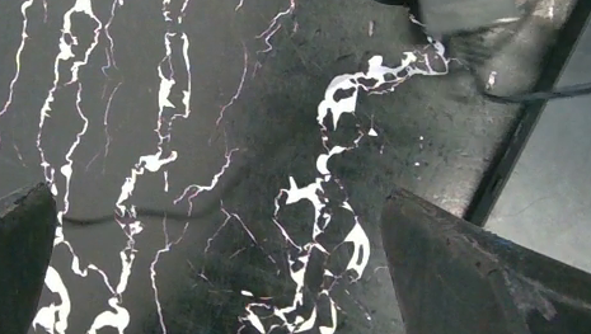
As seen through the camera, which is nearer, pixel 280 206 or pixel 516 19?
pixel 516 19

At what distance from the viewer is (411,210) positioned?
133mm

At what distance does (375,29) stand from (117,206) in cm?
16.9

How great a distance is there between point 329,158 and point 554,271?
0.597 ft

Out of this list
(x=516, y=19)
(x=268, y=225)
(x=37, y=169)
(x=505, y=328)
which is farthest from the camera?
(x=37, y=169)

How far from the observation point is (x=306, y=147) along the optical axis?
276 millimetres

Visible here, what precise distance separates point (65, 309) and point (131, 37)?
0.171 meters

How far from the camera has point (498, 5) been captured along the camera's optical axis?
244 mm

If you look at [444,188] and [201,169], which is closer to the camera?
[444,188]

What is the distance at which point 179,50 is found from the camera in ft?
0.916

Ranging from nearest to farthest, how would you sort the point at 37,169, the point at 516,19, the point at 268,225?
the point at 516,19 < the point at 268,225 < the point at 37,169

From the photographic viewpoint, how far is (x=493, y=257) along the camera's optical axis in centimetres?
10.1

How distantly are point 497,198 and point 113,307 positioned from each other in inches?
8.54

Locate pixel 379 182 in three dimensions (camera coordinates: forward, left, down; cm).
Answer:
(27.2, -3.9, 0.7)

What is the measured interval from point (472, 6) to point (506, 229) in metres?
0.096

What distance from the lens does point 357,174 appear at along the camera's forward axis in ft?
0.898

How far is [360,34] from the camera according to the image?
0.260m

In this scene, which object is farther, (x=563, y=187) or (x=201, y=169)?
(x=201, y=169)

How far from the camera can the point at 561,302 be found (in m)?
0.080

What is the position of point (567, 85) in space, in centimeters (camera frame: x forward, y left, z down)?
(22.5, -10.4, -3.2)

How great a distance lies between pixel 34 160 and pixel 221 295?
13.6 centimetres

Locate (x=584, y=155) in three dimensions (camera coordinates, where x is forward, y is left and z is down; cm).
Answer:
(22.9, -11.1, -0.5)

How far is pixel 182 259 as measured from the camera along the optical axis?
30.2 cm
